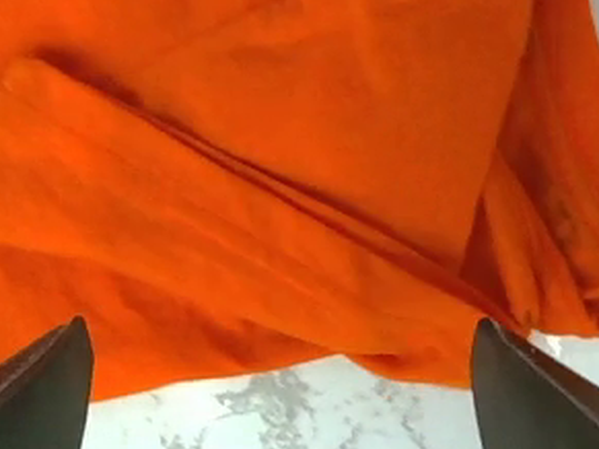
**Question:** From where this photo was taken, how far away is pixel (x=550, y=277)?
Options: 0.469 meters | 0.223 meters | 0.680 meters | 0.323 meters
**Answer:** 0.223 meters

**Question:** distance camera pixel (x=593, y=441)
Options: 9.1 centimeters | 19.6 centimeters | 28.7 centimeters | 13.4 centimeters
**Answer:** 9.1 centimeters

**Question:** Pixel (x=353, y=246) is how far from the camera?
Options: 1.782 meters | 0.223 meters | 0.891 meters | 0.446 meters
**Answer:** 0.223 meters

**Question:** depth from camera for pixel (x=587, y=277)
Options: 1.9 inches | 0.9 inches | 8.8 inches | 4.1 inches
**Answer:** 8.8 inches

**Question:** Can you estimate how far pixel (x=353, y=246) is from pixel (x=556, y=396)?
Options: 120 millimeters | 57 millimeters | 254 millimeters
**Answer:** 120 millimeters

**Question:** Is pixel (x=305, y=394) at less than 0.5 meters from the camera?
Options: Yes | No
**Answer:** Yes

